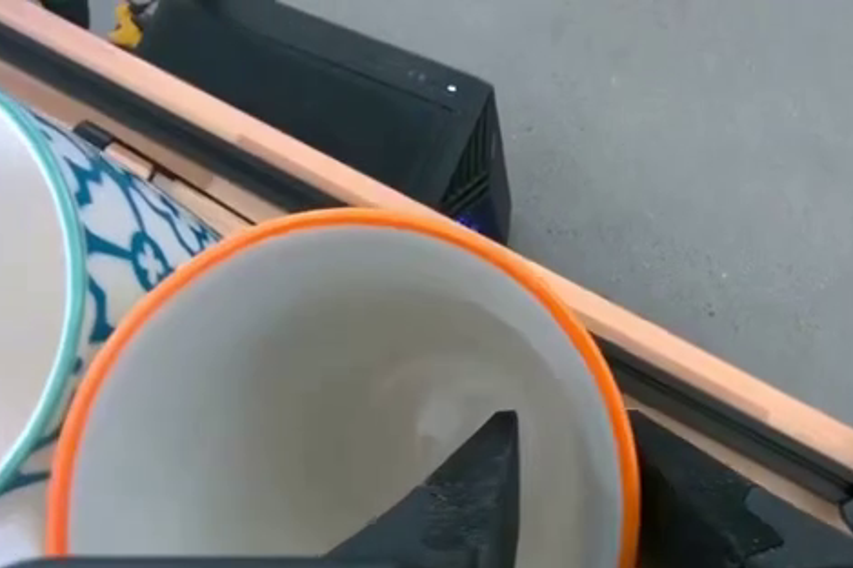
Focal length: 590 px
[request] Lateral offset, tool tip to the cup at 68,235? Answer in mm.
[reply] left 79 mm
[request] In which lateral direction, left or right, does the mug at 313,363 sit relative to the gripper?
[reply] left
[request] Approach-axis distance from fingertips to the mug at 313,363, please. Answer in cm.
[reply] 2.0 cm
